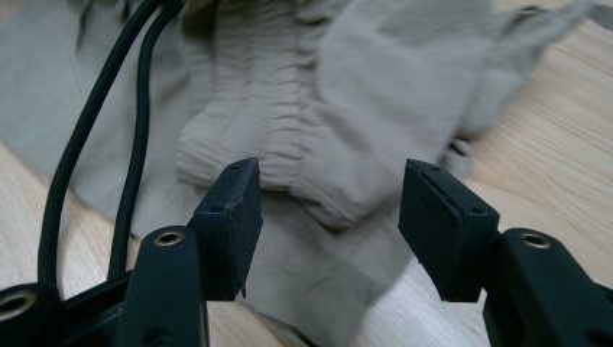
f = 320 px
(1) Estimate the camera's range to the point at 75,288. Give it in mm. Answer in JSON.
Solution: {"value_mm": 123}
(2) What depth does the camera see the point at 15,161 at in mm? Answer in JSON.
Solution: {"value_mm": 152}
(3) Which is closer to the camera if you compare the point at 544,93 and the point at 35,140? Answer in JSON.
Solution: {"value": "point at 35,140"}
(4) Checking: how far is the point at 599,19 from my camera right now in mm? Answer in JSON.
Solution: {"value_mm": 268}
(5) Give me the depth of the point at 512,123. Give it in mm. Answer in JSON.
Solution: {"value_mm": 193}
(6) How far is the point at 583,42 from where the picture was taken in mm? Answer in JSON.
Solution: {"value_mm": 248}
